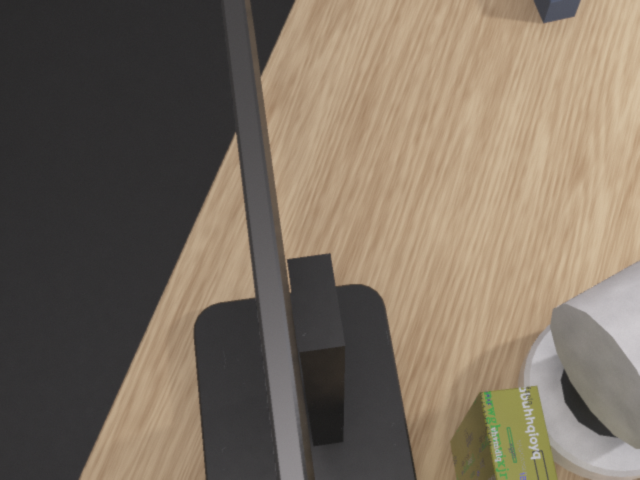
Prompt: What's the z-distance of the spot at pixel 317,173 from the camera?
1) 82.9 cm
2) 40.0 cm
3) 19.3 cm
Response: 1

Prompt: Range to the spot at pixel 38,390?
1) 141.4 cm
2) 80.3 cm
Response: 1

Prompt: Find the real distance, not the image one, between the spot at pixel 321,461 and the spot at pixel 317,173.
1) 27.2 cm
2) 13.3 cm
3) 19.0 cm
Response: 1

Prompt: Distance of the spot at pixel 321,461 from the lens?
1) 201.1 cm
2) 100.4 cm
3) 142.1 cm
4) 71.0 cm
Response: 4

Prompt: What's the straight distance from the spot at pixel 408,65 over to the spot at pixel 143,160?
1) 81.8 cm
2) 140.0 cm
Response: 1

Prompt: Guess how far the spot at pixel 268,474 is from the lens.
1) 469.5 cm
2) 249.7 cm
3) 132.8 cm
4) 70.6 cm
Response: 4

